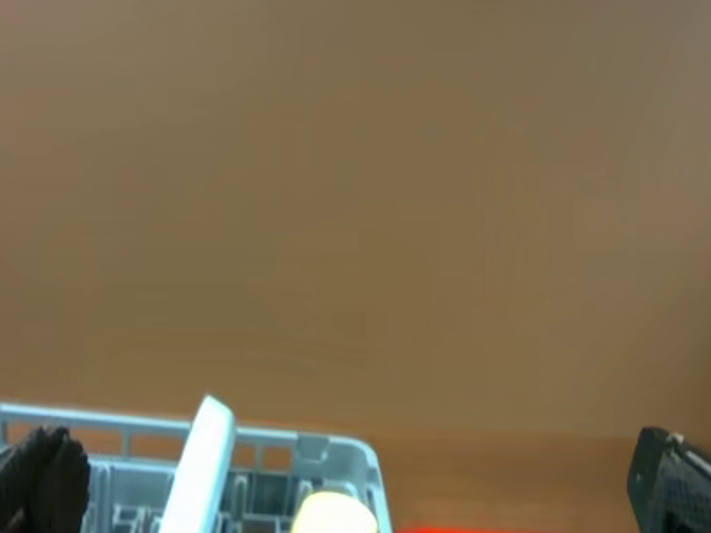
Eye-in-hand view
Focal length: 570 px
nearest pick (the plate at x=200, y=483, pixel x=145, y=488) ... plate at x=200, y=483
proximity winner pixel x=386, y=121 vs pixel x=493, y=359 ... pixel x=386, y=121
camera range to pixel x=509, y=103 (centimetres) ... 63.4
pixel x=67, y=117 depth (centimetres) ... 57.8
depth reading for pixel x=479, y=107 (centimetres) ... 63.1
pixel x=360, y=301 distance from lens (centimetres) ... 68.1
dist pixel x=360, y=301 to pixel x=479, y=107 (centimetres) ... 26.1
